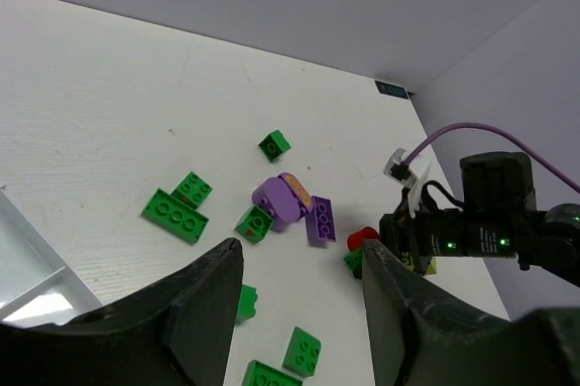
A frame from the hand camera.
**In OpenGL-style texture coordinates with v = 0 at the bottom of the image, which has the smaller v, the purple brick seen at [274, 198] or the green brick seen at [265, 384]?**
the green brick

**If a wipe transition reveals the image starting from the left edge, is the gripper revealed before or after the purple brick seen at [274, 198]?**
after

